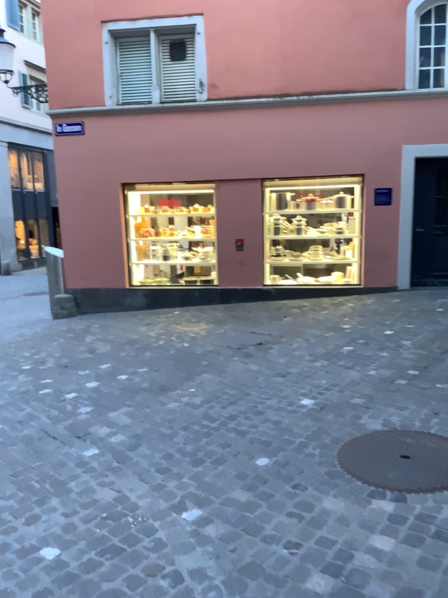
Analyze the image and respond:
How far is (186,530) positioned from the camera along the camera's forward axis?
2197 mm

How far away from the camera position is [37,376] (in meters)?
4.93

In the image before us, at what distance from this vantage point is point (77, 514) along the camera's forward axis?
7.79 feet

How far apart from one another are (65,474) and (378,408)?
2041 mm

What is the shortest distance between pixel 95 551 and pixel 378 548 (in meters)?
1.14

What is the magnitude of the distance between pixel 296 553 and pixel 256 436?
1.13m

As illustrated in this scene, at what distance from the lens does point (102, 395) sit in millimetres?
4203

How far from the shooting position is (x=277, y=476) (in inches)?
102

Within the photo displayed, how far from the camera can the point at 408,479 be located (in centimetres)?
249

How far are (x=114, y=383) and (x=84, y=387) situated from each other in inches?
10.4

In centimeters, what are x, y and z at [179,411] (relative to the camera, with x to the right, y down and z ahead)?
(-32, 87, 367)

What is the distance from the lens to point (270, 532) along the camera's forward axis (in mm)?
2135

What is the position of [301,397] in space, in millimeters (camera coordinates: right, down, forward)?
(583, 781, 3740)

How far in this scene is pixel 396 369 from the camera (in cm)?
420

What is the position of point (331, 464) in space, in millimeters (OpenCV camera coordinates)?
(581, 924, 2686)

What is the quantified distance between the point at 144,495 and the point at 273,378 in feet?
6.40

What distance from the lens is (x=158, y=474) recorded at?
8.93 feet
